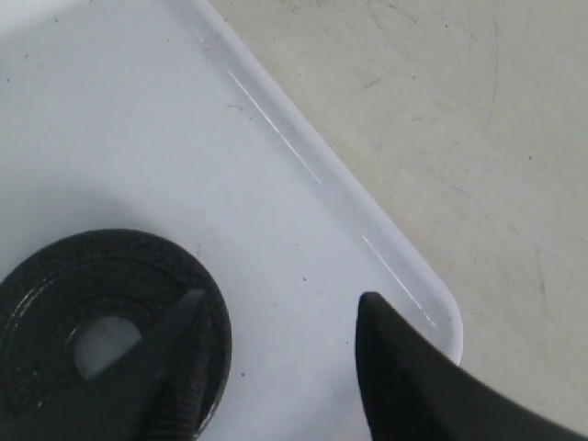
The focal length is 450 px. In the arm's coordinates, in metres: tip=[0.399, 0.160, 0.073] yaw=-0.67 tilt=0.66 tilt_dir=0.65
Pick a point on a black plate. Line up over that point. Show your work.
Black plate: pixel (100, 332)
Going straight down, the gripper lands at: (250, 325)
Error right in the picture ≈ -0.060 m
Error up in the picture ≈ -0.003 m
Picture right, in the arm's axes = (cos(yaw), sin(yaw)) = (cos(-0.67), sin(-0.67)) = (0.784, -0.621)
Picture up, in the arm's axes = (-sin(yaw), cos(yaw)) = (0.621, 0.784)
Move = error right · picture right + error up · picture up = -0.060 · (0.784, -0.621) + (-0.003) · (0.621, 0.784) = (-0.049, 0.035) m
Goal = tip + move = (0.399, 0.160) + (-0.049, 0.035) = (0.350, 0.195) m
Distance to move = √((-0.049)² + 0.035²) = 0.060 m
Lined up to begin with (within 0.02 m)? 0.060 ≥ 0.02, so no
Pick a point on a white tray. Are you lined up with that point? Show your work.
White tray: pixel (138, 120)
Going straight down, the gripper lands at: (250, 325)
Error right in the picture ≈ -0.056 m
Error up in the picture ≈ 0.092 m
Picture right, in the arm's axes = (cos(yaw), sin(yaw)) = (cos(-0.67), sin(-0.67)) = (0.784, -0.621)
Picture up, in the arm's axes = (-sin(yaw), cos(yaw)) = (0.621, 0.784)
Move = error right · picture right + error up · picture up = -0.056 · (0.784, -0.621) + 0.092 · (0.621, 0.784) = (0.013, 0.107) m
Goal = tip + move = (0.399, 0.160) + (0.013, 0.107) = (0.412, 0.267) m
Distance to move = √(0.013² + 0.107²) = 0.108 m
Lined up (within 0.02 m)? 0.108 ≥ 0.02, so no
